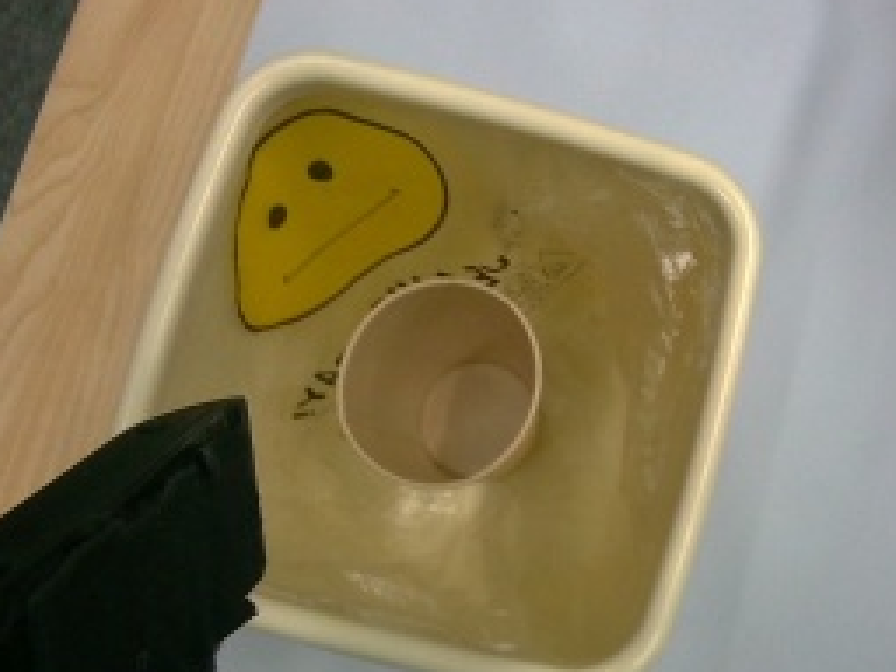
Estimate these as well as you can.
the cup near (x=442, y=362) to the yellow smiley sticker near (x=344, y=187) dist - 10.0 cm.
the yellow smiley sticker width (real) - 6.6 cm.
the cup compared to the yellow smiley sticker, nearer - The yellow smiley sticker.
